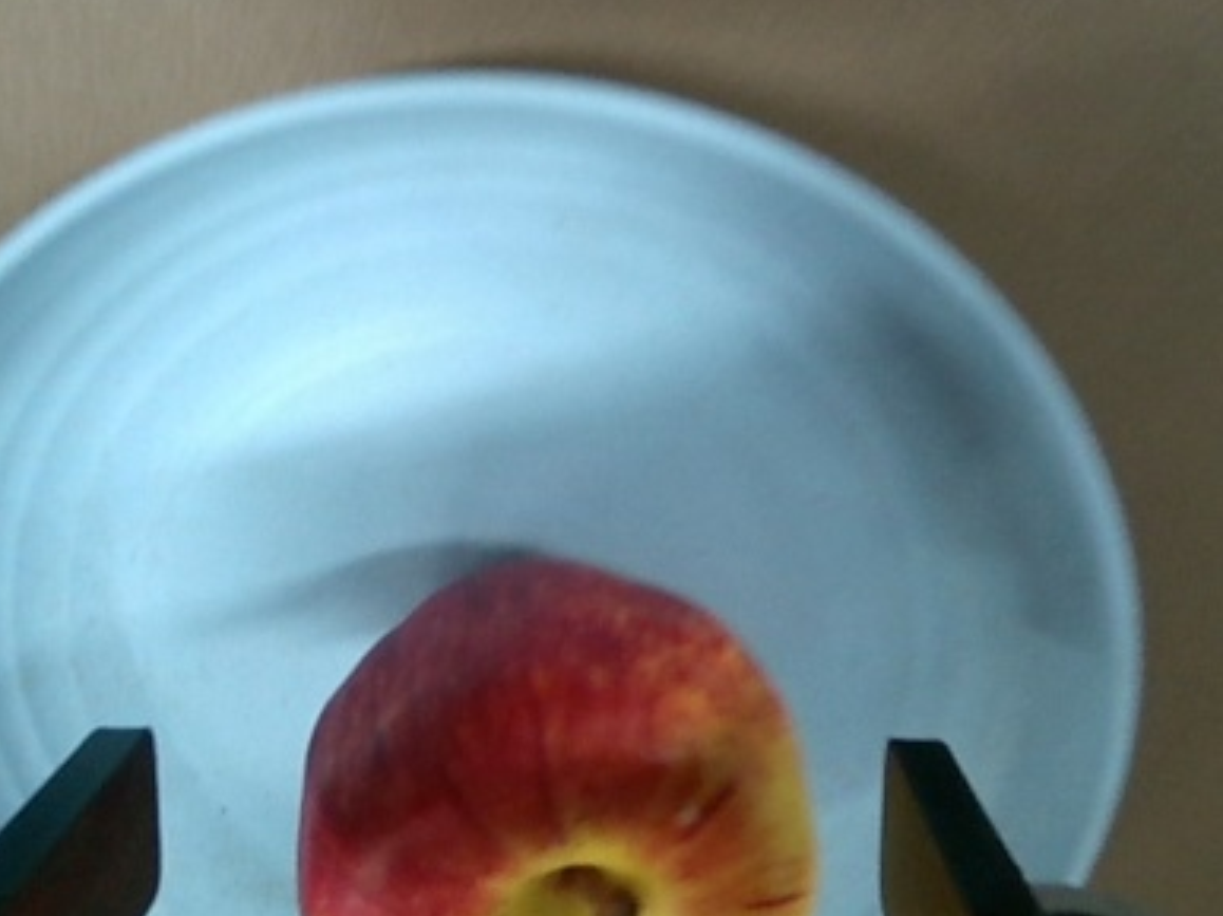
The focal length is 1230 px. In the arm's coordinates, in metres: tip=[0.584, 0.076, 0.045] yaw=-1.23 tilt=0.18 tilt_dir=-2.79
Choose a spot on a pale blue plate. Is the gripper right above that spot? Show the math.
Pale blue plate: at (464, 334)
Going straight down, the gripper lands at: (522, 810)
Offset right in the image ≈ -0.010 m
Offset up in the image ≈ 0.056 m
Image right, in the arm's axes = (cos(yaw), sin(yaw)) = (cos(-1.23), sin(-1.23)) = (0.334, -0.942)
Image up, in the arm's axes = (-sin(yaw), cos(yaw)) = (0.942, 0.334)
Move = offset right * image right + offset up * image up = -0.010 * (0.334, -0.942) + 0.056 * (0.942, 0.334) = (0.049, 0.028) m
Target = tip + move = (0.584, 0.076) + (0.049, 0.028) = (0.633, 0.104) m
Distance to move = sqrt(0.049^2 + 0.028^2) = 0.056 m
Lined up (within 0.02 m)? 0.056 >= 0.02, so no
